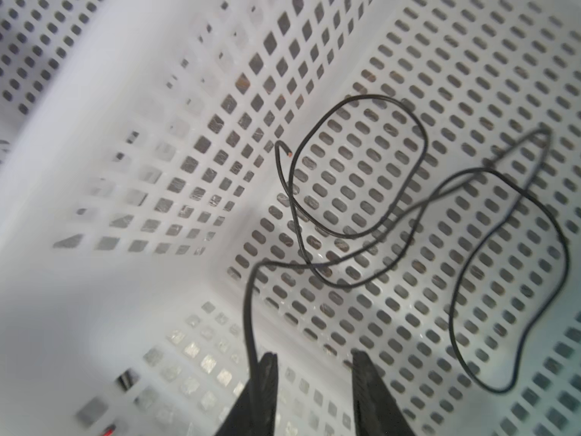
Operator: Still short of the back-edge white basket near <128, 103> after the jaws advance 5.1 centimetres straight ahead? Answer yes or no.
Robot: No.
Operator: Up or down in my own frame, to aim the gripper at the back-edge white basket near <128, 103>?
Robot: Up.
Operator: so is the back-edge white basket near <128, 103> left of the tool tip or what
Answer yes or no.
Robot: Yes.
